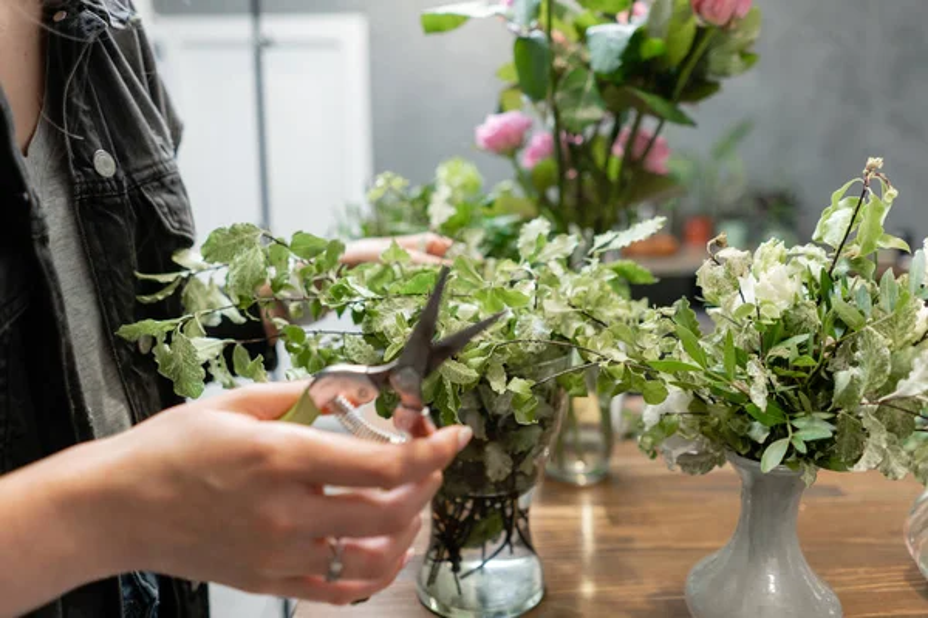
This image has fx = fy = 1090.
At what distance from the camera does the pruning shears at pixel 392,374 appear? Roughly is fine.
Answer: About 738 millimetres
Find the depth of the floral arrangement at pixel 387,317. Roughly is fine.
Answer: About 897 millimetres
From the camera, how far is the surface at 98,329? Roughly is fine.
Answer: About 1011 millimetres
